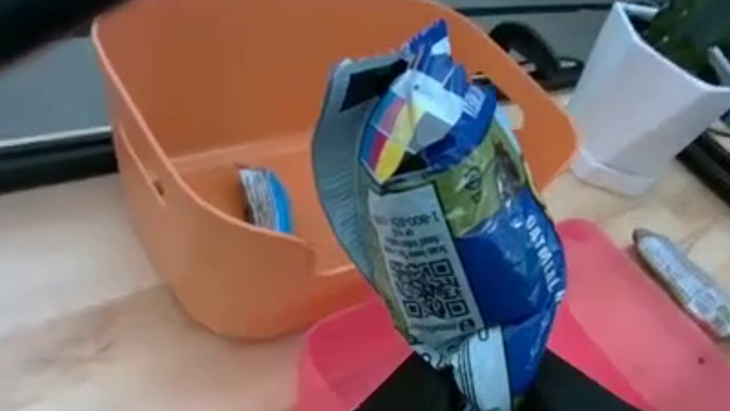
Q: What's the depth to the spot at (506, 311), in cm? Format: JSON
A: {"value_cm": 8.1}
Q: How much further away from here is the spot at (705, 327) than the blue-and-white granola bar at (442, 225), in cm? Format: JSON
A: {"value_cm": 42.0}
Q: Given 30 centimeters, is the spot at (568, 123) nearer the camera than that? Format: JSON
A: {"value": false}
Q: How far from the camera would you say the spot at (75, 296) is, in cm? Format: JSON
A: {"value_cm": 35.0}
Q: Distance between the blue-and-white granola bar at (442, 225) and the spot at (656, 143) please
Report lengths in cm. Format: JSON
A: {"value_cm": 57.8}
Q: What's the camera's distance to the spot at (656, 143), in cm? Format: JSON
A: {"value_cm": 57.8}
Q: Can you measure the spot at (506, 311) to the spot at (75, 296), in cm? Format: JSON
A: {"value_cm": 32.7}
Q: The spot at (309, 338) is how far from the camera, in cm? Format: JSON
A: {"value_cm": 30.0}
